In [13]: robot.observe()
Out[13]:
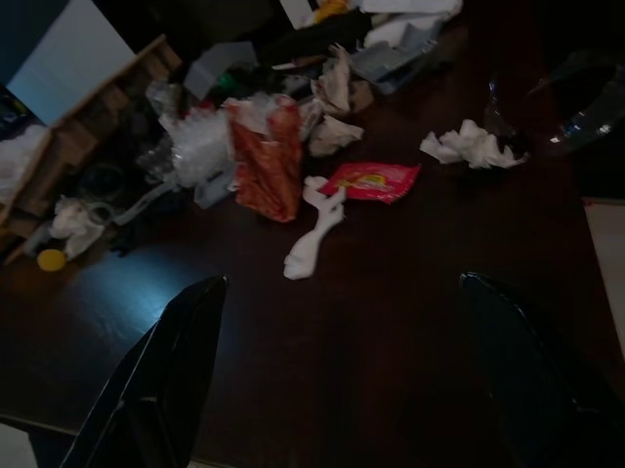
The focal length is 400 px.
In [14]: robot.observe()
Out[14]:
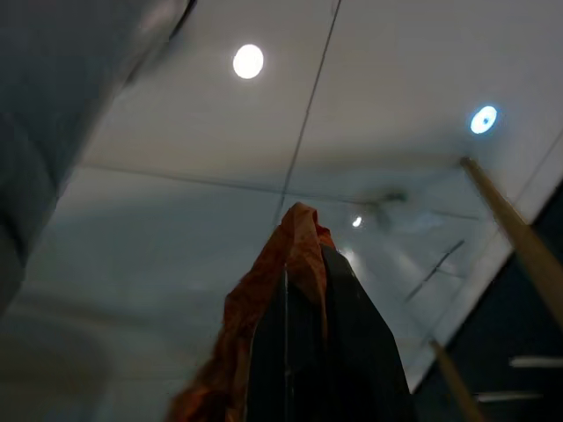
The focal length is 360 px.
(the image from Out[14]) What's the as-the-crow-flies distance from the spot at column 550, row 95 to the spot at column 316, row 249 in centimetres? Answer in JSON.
{"value_cm": 105.1}
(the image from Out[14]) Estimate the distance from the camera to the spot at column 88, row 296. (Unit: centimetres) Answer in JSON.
{"value_cm": 83.6}
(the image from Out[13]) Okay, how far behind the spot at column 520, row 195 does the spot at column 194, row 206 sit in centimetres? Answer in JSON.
{"value_cm": 22.6}
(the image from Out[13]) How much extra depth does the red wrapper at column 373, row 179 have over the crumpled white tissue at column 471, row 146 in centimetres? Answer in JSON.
{"value_cm": 5.1}
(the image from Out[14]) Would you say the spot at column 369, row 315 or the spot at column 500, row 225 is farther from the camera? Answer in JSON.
{"value": "spot at column 500, row 225"}
